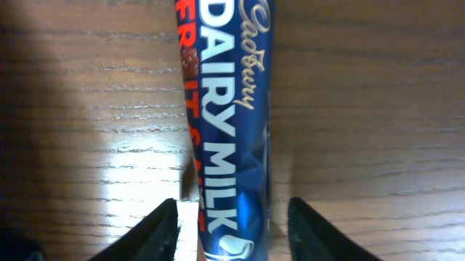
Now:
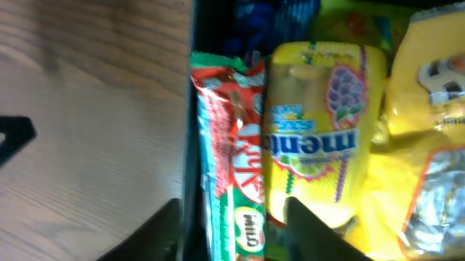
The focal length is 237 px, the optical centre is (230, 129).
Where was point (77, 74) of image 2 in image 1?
out of view
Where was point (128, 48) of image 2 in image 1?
out of view
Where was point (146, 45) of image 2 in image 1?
out of view
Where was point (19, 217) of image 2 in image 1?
out of view
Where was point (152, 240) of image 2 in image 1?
on the gripper
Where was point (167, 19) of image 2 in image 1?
out of view
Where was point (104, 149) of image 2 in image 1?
out of view
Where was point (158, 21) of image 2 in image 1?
out of view
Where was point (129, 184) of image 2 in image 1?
out of view
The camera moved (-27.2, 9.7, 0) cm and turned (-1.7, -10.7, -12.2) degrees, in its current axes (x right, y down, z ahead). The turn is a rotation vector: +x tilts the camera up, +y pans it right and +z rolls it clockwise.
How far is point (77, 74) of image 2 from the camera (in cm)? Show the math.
Same point in image 1: out of view, so can't triangulate
Depth by eye ≈ 22.8 cm
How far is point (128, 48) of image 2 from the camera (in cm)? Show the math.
Same point in image 1: out of view, so can't triangulate
Depth by eye ≈ 20.6 cm
